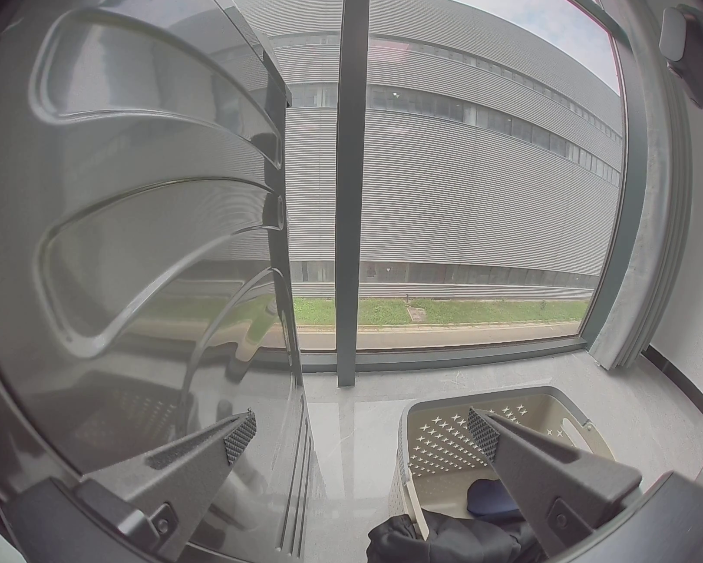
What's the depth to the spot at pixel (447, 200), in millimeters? Approximately 737 millimeters.
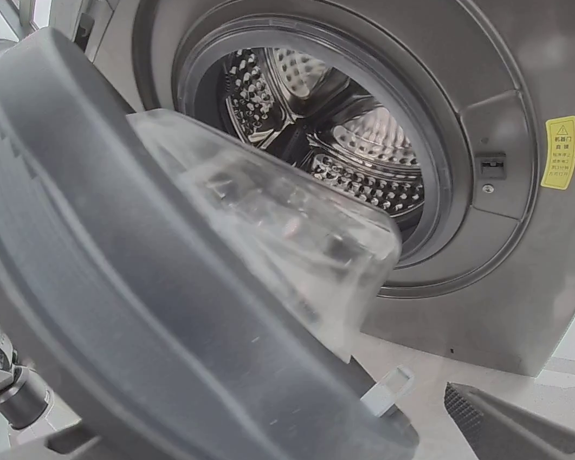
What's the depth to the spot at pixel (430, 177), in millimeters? Approximately 204 millimeters.
